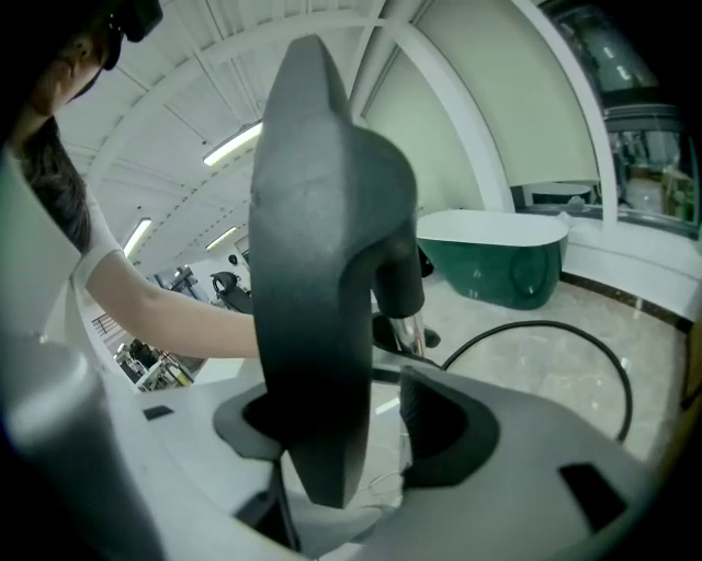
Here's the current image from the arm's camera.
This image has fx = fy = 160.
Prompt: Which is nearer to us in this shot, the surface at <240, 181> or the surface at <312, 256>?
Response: The surface at <312, 256>

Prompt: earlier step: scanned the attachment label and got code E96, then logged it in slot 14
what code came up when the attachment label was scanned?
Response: the label's code was E96.

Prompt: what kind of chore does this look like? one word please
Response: cleaning

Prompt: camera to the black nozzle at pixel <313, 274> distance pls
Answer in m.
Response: 0.072m

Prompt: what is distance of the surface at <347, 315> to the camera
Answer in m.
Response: 0.075m

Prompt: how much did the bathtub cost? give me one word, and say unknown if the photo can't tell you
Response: unknown

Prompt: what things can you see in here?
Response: there's a big black plastic piece by the gripper, a short bit of chrome tube, a black hose or cable, a green tub with a white inside, a person's arm, windows and ceiling lights.

